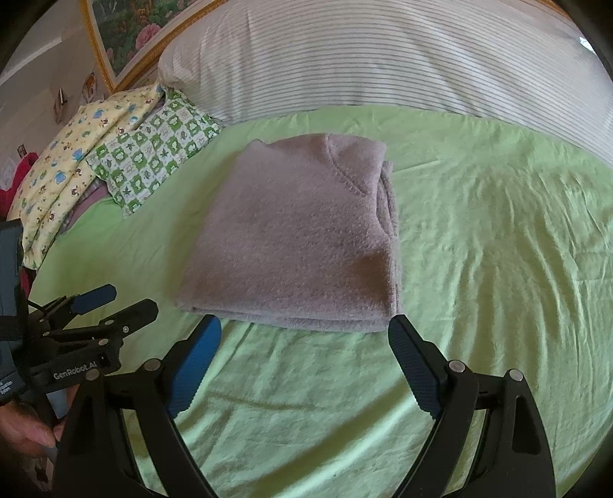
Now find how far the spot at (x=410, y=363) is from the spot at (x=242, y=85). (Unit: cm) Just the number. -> 58.4
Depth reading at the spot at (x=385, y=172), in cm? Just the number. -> 26.9
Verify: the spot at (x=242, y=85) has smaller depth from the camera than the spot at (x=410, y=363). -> No.
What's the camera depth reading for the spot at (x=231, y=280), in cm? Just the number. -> 20.5
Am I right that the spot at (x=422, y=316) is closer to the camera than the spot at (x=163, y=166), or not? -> Yes.
